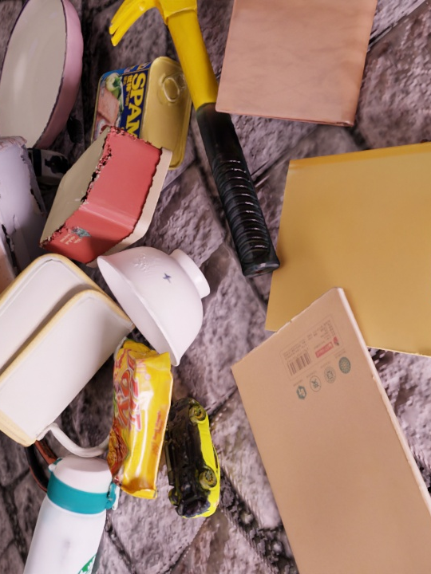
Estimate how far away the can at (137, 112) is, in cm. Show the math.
Opposite edges: (170, 57), (170, 169)
True size ≈ 10.9 cm
Size in the image = 169 − 57 = 112 px
Focal length ≈ 730 px
Distance = focal length × true size ÷ size in the image = 730 × 10.9 ÷ 112 = 71.0 cm
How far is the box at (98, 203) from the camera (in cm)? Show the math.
Opposite edges: (127, 132), (80, 263)
True size ≈ 12.8 cm
Size in the image = √((127 − 80)² + (263 − 132)²) = 139 px
Distance = focal length × true size ÷ size in the image = 730 × 12.8 ÷ 139 = 67.2 cm
